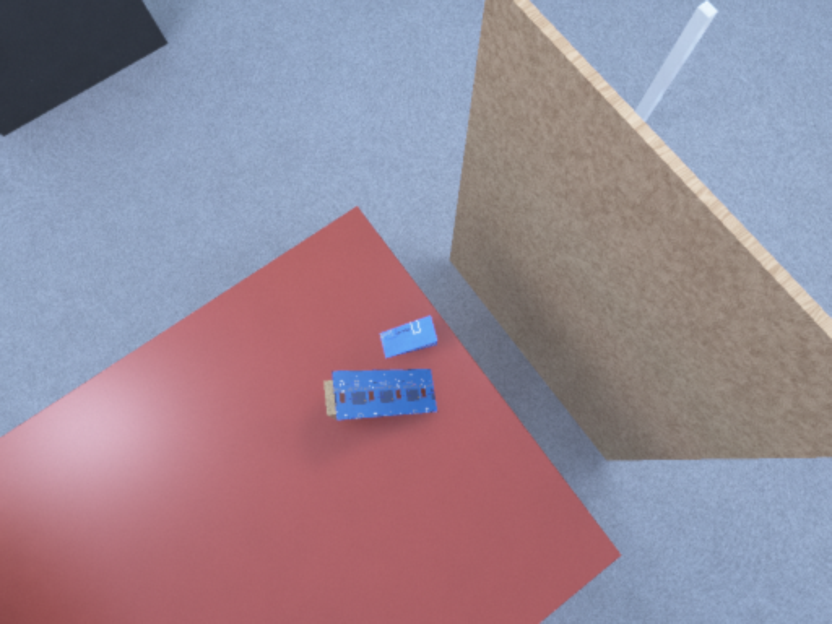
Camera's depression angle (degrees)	75°
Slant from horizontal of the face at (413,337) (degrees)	21°
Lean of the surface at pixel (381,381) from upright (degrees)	53°
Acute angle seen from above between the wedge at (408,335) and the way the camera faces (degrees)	78°
